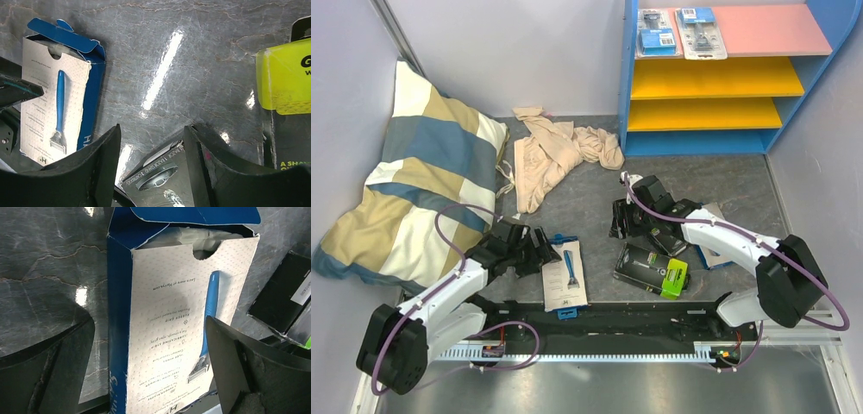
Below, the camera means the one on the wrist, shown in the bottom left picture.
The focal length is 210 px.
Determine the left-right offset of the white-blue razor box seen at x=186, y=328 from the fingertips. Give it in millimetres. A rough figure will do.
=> right 28
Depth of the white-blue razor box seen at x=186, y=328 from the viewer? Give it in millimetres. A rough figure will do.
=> 161
